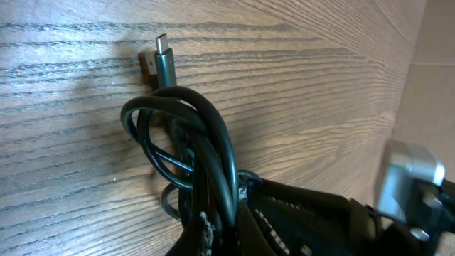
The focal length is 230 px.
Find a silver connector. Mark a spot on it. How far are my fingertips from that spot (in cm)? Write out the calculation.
Where the fingertips would meet: pixel (225, 210), depth ≈ 9.5 cm
Silver connector: pixel (161, 39), depth ≈ 12.8 cm
Forward = object depth − fingertip depth = 12.8 − 9.5 = 3.3 cm
Right of the fingertips ≈ -3.6 cm
Down from the fingertips ≈ -8.3 cm
Distance = √(forward² + right² + down²) = √(3.3² + (-3.6)² + (-8.3)²) = 9.6 cm
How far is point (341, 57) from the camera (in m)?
0.344
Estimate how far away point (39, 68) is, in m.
0.104
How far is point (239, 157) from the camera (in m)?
0.225
